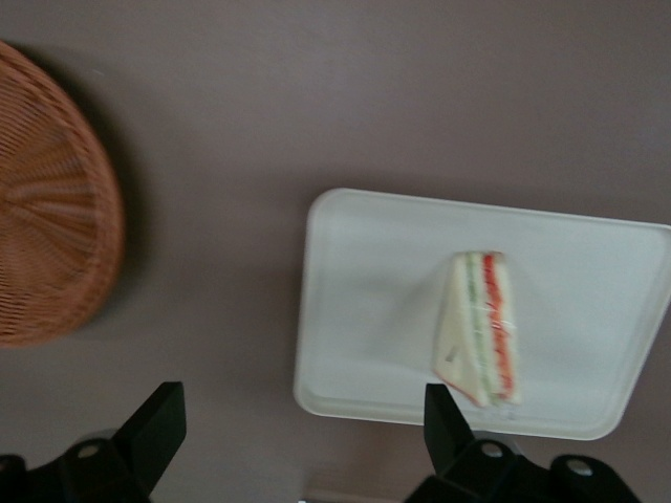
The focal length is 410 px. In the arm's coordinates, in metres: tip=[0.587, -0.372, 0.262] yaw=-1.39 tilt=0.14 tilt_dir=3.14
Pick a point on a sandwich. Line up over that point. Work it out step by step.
Sandwich: at (479, 324)
Where the gripper would land: (330, 232)
Error right in the image ≈ 0.139 m
Error up in the image ≈ -0.075 m
Image right, in the arm's axes = (cos(yaw), sin(yaw)) = (cos(-1.39), sin(-1.39)) = (0.180, -0.984)
Image up, in the arm's axes = (-sin(yaw), cos(yaw)) = (0.984, 0.180)
Move = error right * image right + error up * image up = 0.139 * (0.180, -0.984) + (-0.075) * (0.984, 0.180) = (-0.049, -0.150) m
Target = tip + move = (0.587, -0.372) + (-0.049, -0.150) = (0.538, -0.522) m
Distance to move = sqrt((-0.049)^2 + (-0.150)^2) = 0.158 m
Lined up to begin with (within 0.02 m)? 0.158 >= 0.02, so no
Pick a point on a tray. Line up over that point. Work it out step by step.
Tray: at (368, 271)
Where the gripper would land: (330, 232)
Error right in the image ≈ 0.038 m
Error up in the image ≈ -0.043 m
Image right, in the arm's axes = (cos(yaw), sin(yaw)) = (cos(-1.39), sin(-1.39)) = (0.180, -0.984)
Image up, in the arm's axes = (-sin(yaw), cos(yaw)) = (0.984, 0.180)
Move = error right * image right + error up * image up = 0.038 * (0.180, -0.984) + (-0.043) * (0.984, 0.180) = (-0.035, -0.045) m
Target = tip + move = (0.587, -0.372) + (-0.035, -0.045) = (0.552, -0.417) m
Distance to move = sqrt((-0.035)^2 + (-0.045)^2) = 0.057 m
Lined up to begin with (within 0.02 m)? 0.057 >= 0.02, so no
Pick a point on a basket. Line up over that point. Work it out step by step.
Basket: at (46, 211)
Where the gripper would land: (330, 232)
Error right in the image ≈ -0.280 m
Error up in the image ≈ 0.027 m
Image right, in the arm's axes = (cos(yaw), sin(yaw)) = (cos(-1.39), sin(-1.39)) = (0.180, -0.984)
Image up, in the arm's axes = (-sin(yaw), cos(yaw)) = (0.984, 0.180)
Move = error right * image right + error up * image up = -0.280 * (0.180, -0.984) + 0.027 * (0.984, 0.180) = (-0.024, 0.280) m
Target = tip + move = (0.587, -0.372) + (-0.024, 0.280) = (0.563, -0.092) m
Distance to move = sqrt((-0.024)^2 + 0.280^2) = 0.281 m
Lined up to begin with (within 0.02 m)? 0.281 >= 0.02, so no
